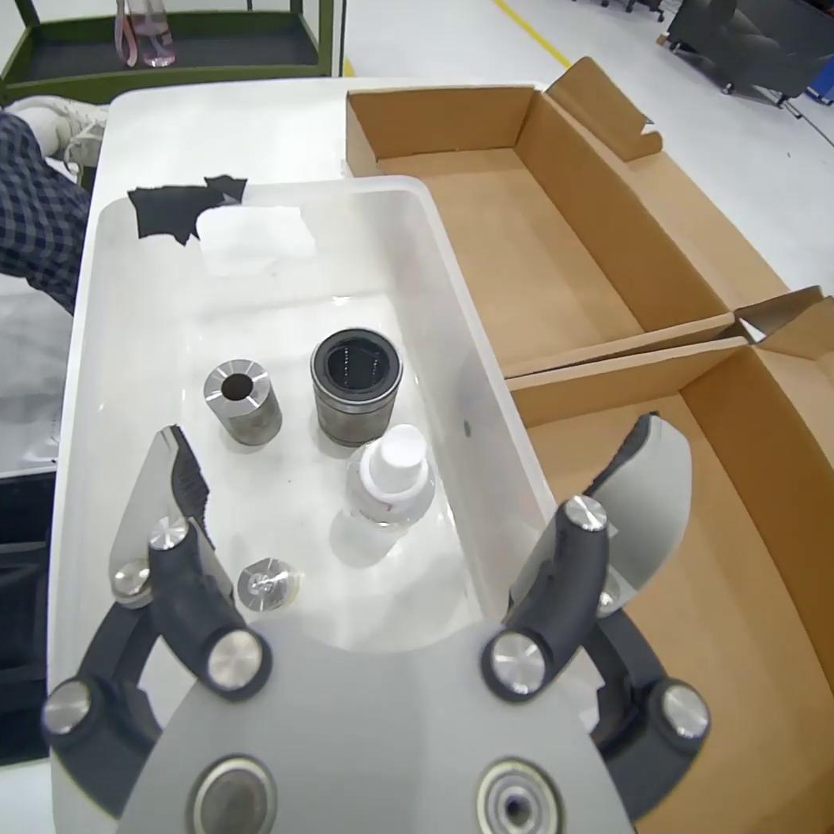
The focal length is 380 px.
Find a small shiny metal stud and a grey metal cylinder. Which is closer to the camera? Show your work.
Small shiny metal stud: at (266, 582), depth ≈ 19.0 cm
Grey metal cylinder: at (244, 399), depth ≈ 21.6 cm
Compare the depths: 19.0 < 21.6
Answer: small shiny metal stud
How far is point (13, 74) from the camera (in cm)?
64.8
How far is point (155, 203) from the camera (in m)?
0.212
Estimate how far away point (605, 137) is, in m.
0.442
